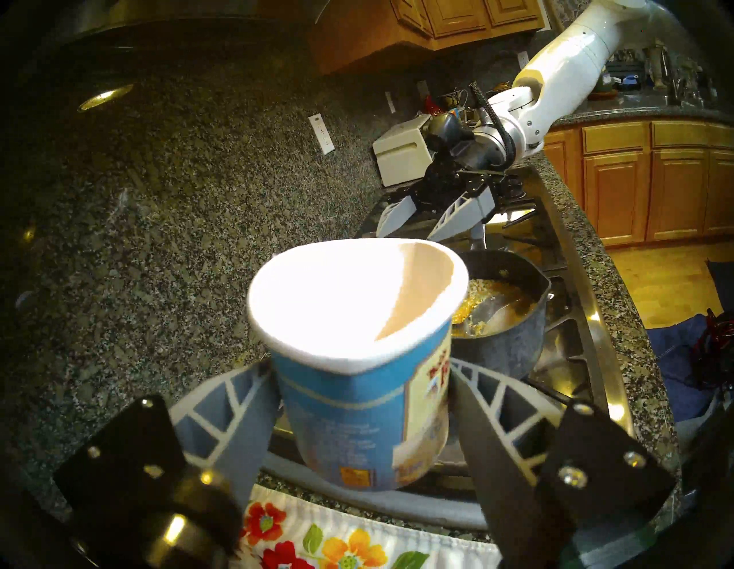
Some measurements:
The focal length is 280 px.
measured depth of the surface at (585, 332) (m) = 0.298
the surface at (179, 45) distance from lens (m) = 0.393
3D distance between the surface at (163, 140) and the surface at (296, 255) (m) = 0.455
distance camera to the surface at (314, 115) (m) = 0.770
greater camera distance (the surface at (163, 140), the surface at (583, 111)) = surface at (583, 111)
which farther the surface at (296, 255) or the surface at (406, 41) = surface at (406, 41)
est. distance the surface at (583, 111) to the surface at (179, 45) (m) = 1.683
